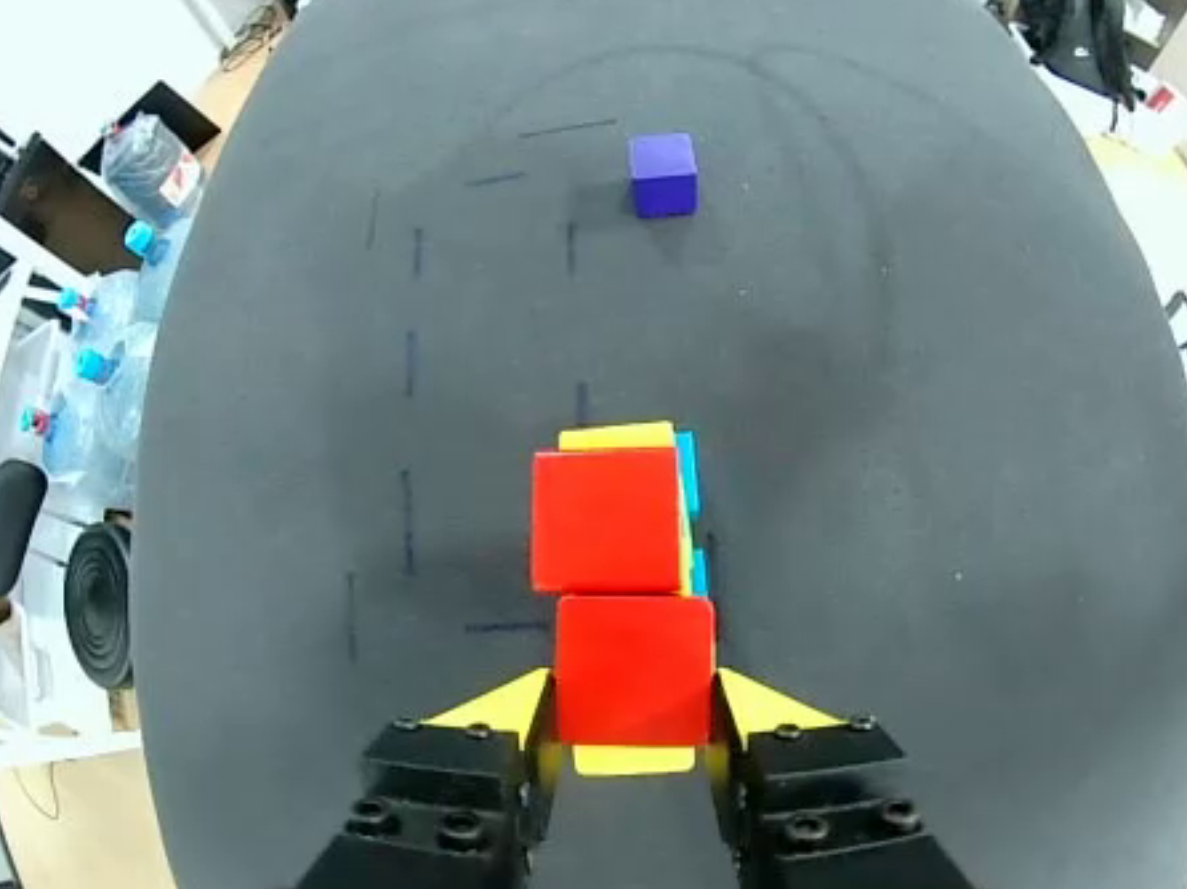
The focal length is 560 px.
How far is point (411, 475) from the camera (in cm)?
24.2
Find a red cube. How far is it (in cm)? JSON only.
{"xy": [634, 661], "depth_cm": 10.1}
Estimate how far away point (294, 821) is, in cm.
20.5
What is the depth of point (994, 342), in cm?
23.7
